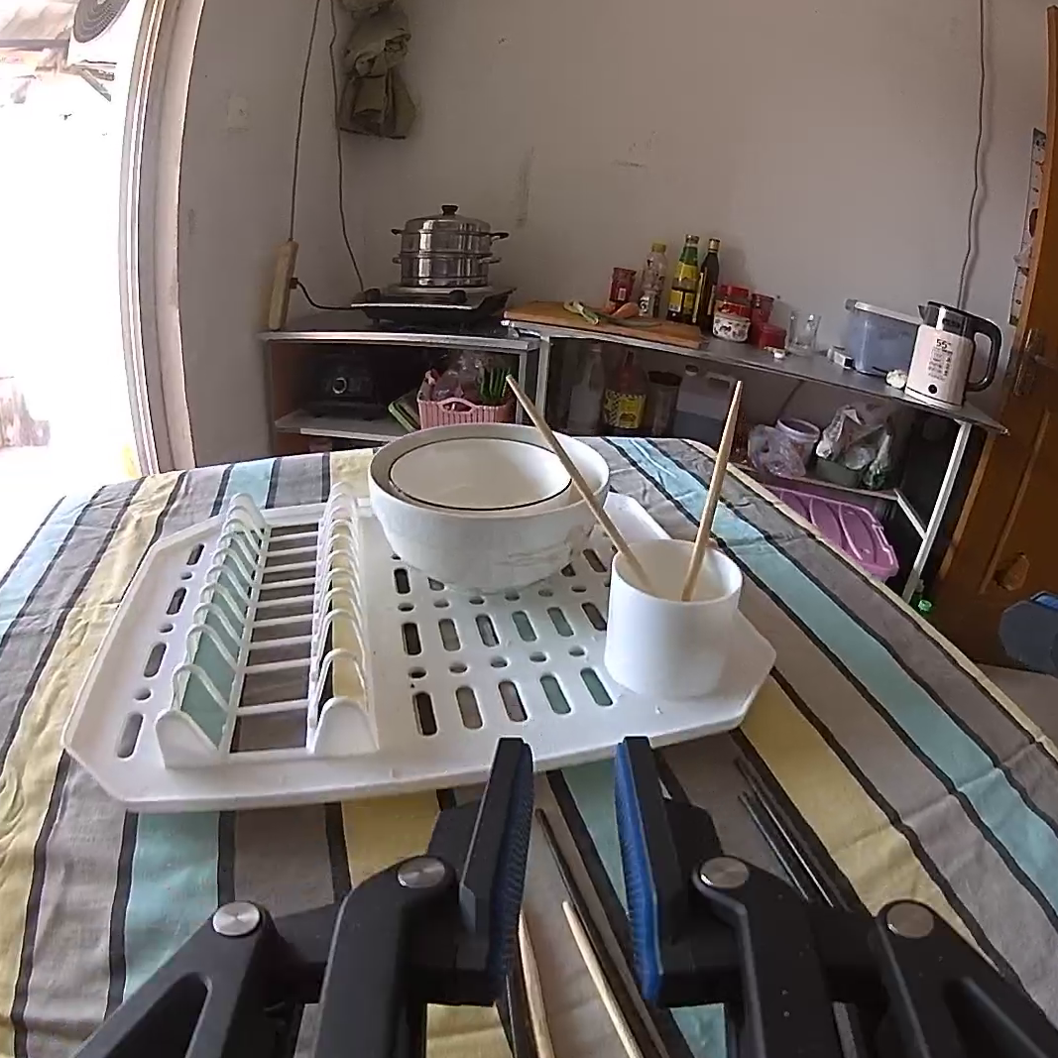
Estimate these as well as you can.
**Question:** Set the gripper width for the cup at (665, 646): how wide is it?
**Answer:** about 2.5 inches

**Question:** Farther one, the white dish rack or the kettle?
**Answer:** the kettle

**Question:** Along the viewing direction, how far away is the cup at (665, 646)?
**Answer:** about 11.7 inches

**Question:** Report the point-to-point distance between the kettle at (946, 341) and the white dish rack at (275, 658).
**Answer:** about 54.9 inches

